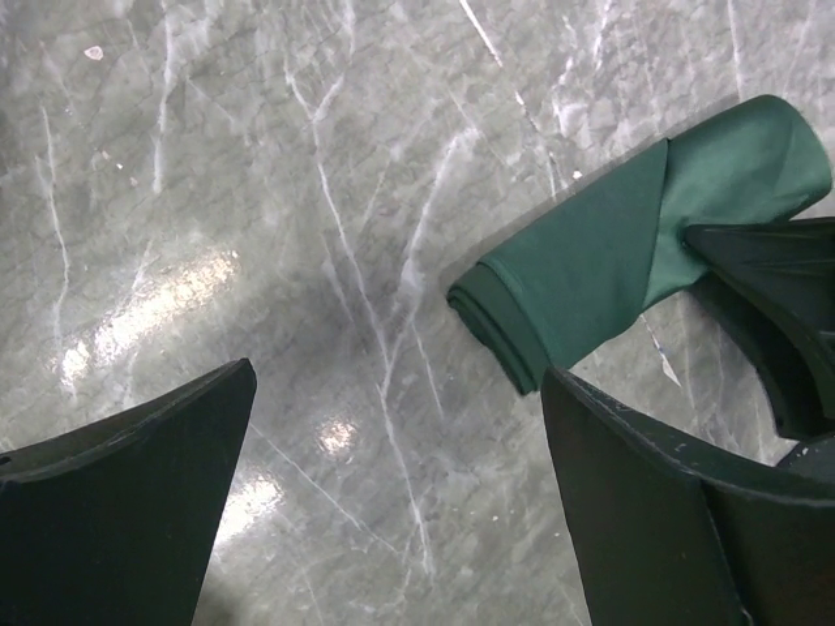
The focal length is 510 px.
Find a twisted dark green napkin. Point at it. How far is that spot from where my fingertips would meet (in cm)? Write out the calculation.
Where the fingertips would meet: pixel (395, 377), depth ≈ 14.9 cm
Twisted dark green napkin: pixel (576, 277), depth ≈ 26.9 cm
Forward = object depth - fingertip depth = 26.9 - 14.9 = 12.0 cm
Right of the fingertips ≈ 9.0 cm
Down from the fingertips ≈ -3.8 cm
Total distance = √(forward² + right² + down²) = √(12.0² + 9.0² + (-3.8)²) = 15.5 cm
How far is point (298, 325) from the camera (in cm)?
26.1
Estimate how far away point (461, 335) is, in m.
0.29
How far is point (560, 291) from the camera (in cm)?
26.5
